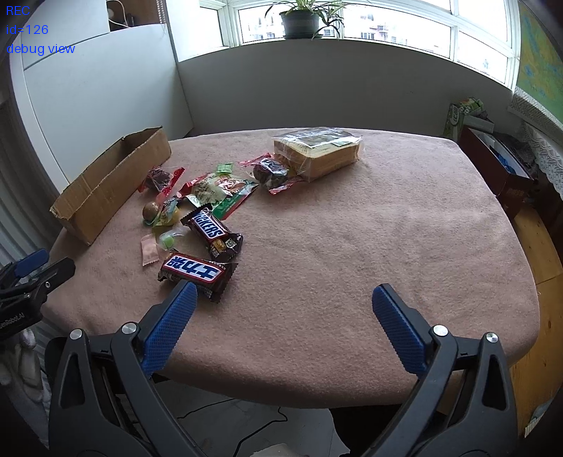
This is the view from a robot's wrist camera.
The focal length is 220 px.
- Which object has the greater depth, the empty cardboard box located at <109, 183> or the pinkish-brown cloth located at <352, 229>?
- the empty cardboard box
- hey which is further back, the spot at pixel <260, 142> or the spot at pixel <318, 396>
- the spot at pixel <260, 142>
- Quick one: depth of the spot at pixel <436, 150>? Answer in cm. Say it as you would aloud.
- thirty-one centimetres
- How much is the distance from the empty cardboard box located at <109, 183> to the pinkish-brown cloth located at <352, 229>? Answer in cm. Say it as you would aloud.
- thirty-four centimetres
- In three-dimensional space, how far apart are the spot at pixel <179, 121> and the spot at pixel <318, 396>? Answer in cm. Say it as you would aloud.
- ninety-two centimetres
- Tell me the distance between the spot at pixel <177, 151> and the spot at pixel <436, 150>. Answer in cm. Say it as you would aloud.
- fifty centimetres
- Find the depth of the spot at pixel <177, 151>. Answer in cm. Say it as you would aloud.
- thirty-nine centimetres
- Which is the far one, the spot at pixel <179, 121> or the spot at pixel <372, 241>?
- the spot at pixel <179, 121>
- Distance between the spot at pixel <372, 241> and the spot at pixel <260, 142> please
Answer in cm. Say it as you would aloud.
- twenty-six centimetres
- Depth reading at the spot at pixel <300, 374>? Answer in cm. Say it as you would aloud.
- thirteen centimetres
